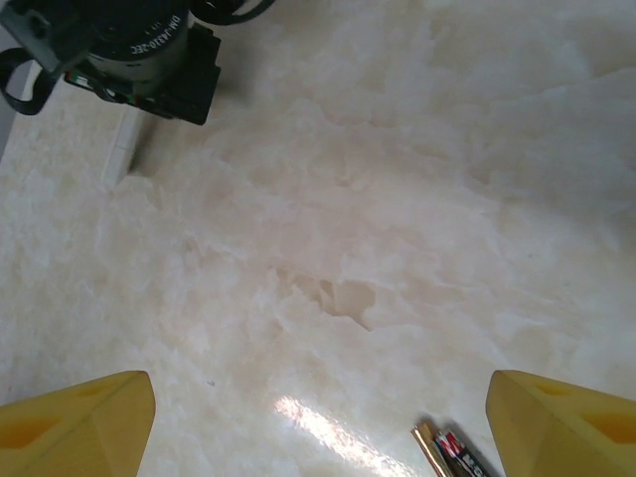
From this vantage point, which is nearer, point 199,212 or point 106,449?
point 106,449

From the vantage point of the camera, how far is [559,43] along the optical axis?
0.694ft

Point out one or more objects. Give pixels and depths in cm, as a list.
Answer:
- batteries (447, 448): 20.5 cm

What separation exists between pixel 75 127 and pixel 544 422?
0.50 meters

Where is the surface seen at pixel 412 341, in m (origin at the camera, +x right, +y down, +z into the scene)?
(0.056, 0.058, 0.229)

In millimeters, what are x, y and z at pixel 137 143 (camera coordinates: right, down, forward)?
(-173, -95, 372)

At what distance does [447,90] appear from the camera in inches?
9.36

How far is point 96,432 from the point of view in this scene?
0.07 m

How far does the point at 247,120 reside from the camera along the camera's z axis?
1.017 ft

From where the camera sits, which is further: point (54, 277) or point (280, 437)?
point (54, 277)

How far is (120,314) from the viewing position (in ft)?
1.16

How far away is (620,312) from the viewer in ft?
0.61

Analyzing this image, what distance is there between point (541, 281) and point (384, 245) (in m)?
0.09

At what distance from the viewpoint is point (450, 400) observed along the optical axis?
21.5 cm

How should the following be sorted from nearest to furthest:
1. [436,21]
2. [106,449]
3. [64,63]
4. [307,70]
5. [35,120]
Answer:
[106,449], [64,63], [436,21], [307,70], [35,120]

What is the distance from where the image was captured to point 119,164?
0.35 metres

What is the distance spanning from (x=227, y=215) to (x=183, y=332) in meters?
0.10

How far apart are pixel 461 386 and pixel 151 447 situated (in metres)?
0.25
